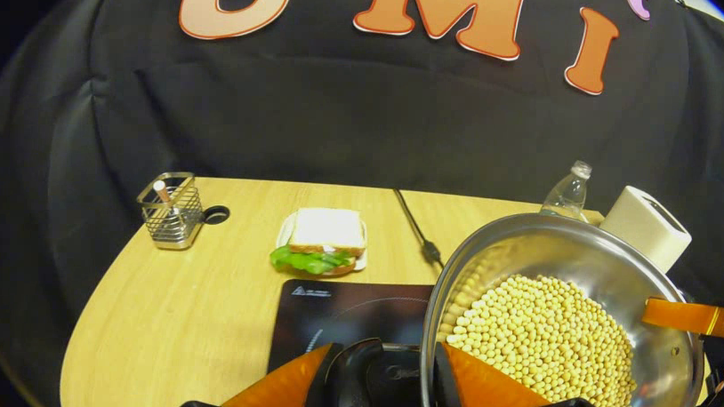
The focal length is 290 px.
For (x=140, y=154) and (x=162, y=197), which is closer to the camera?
(x=162, y=197)

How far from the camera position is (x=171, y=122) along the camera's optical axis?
21.56 inches

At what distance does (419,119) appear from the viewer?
0.549 meters

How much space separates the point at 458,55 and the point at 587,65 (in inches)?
13.33

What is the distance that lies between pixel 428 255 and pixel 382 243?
78 millimetres

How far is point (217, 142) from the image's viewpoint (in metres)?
0.586

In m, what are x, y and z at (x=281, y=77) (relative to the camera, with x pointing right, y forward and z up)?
(-0.158, 0.484, 0.276)

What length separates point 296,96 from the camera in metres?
0.514

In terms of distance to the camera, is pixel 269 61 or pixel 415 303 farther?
pixel 269 61

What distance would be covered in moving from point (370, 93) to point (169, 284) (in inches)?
19.81

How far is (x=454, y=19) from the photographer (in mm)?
404

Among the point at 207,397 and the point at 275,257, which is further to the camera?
the point at 275,257

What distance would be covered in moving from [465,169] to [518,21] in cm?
41.4

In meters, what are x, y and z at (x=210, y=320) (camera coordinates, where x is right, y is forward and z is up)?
(-0.186, 0.281, -0.156)

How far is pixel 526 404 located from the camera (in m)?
0.062

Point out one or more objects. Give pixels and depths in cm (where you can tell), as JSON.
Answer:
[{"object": "beans", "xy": [544, 337], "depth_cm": 15.9}, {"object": "wire basket", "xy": [170, 210]}, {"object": "cooktop", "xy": [345, 311], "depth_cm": 28.6}, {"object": "cord", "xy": [417, 227]}, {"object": "table", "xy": [183, 323], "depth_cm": 26.7}, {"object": "sandwich", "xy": [321, 241], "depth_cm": 37.6}]

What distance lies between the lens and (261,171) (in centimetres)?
63.8

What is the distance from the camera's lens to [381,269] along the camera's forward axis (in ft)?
1.328
